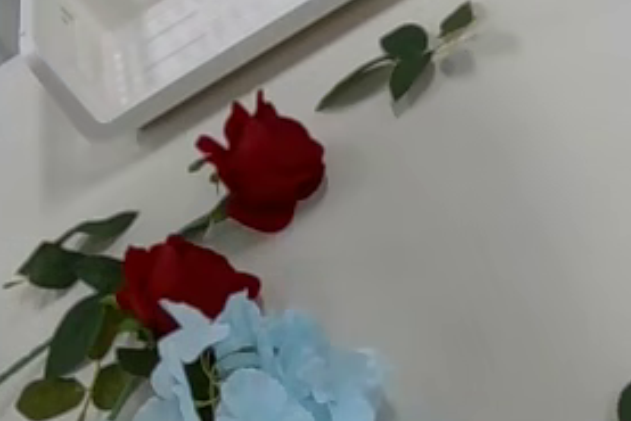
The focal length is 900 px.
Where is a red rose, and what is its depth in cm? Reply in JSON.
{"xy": [265, 169], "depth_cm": 61.8}
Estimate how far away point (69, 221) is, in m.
0.767
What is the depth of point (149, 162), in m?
0.778
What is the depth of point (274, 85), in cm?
77.5
